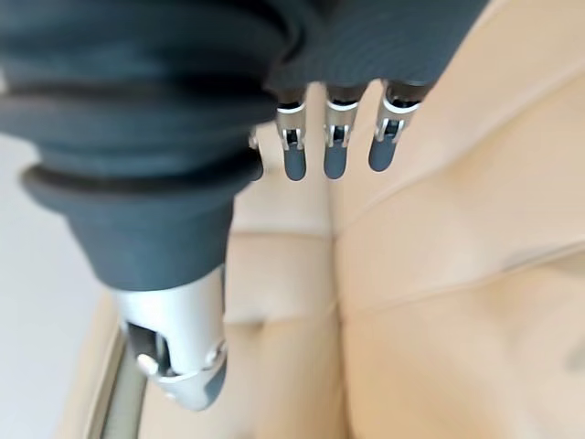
How far from the camera would you say pixel (517, 99) is, in centimeters? 37.6 cm
Now determine: pixel (253, 345) or pixel (466, 322), which is farther from the camera? Pixel (253, 345)
How far is pixel (547, 95) from me, looking through this camera, in centimeters? 34.8 cm
What's the camera's distance to pixel (533, 247), in centimeters? 32.7 cm
Distance of pixel (478, 218) from the lens, in centimeters? 38.7 cm
depth from camera for pixel (380, 305)
(in centimeters) 49.5 cm
